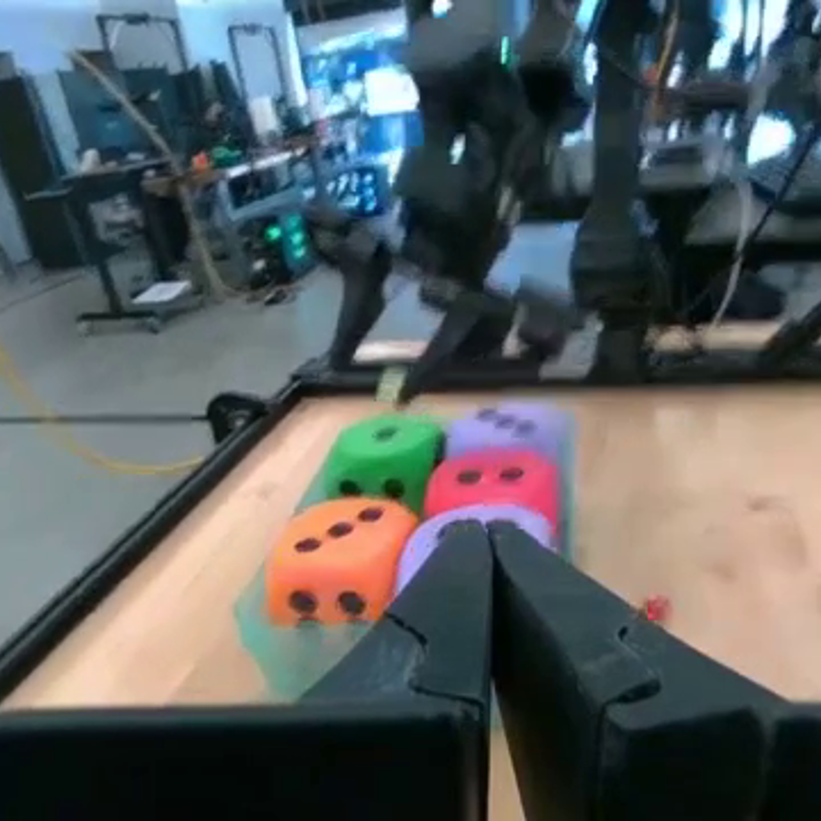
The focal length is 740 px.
[request] If the purple die at pixel column 518, row 425 and the dice at pixel column 343, row 543 got mixed up and traded places, where would the dice at pixel column 343, row 543 sit relative to the purple die at pixel column 518, row 425 afterward, left or right?
[reply] Right
[request] Taking the purple die at pixel column 518, row 425 as zero, is the gripper's sideways error toward the camera's left or right?
[reply] Left
